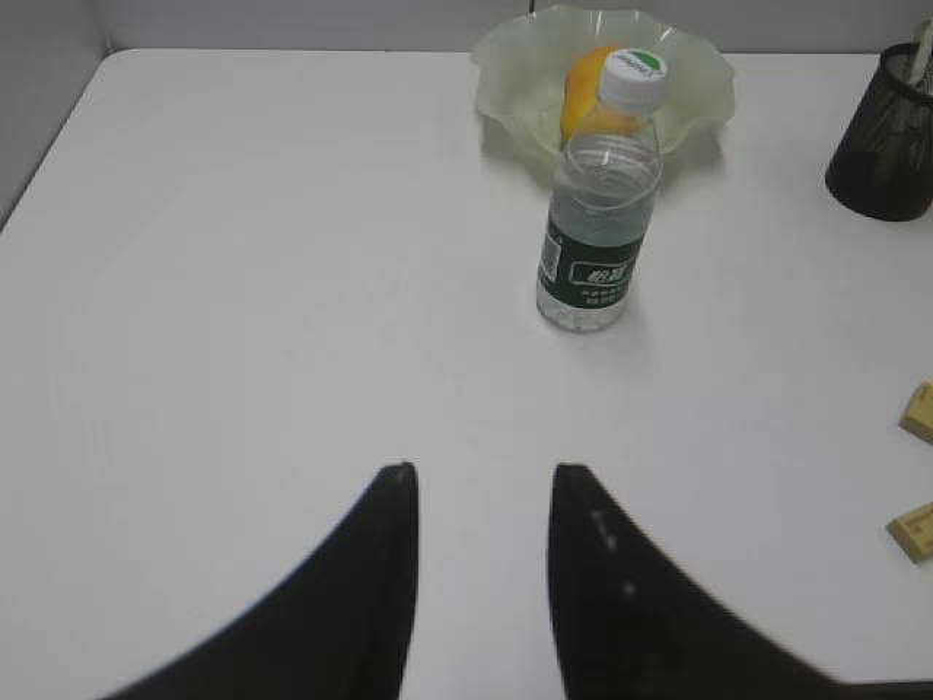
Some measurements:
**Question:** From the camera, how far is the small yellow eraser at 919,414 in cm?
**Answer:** 40.5 centimetres

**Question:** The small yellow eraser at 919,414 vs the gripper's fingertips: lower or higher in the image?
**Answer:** higher

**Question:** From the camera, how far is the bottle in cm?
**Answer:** 37.2 centimetres

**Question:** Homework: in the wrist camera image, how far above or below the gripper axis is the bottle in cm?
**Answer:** up by 1.3 centimetres

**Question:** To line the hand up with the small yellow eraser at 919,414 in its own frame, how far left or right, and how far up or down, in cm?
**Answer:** right by 24.9 centimetres and down by 11.7 centimetres

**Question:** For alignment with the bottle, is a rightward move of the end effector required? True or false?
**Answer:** true

